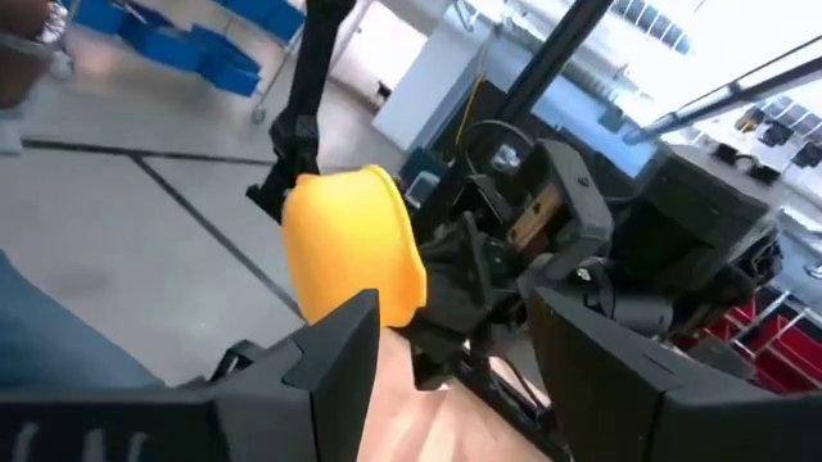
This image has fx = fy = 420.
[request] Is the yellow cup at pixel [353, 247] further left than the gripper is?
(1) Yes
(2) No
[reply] 1
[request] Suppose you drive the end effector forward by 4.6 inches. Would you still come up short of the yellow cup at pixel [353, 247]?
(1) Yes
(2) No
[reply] 2
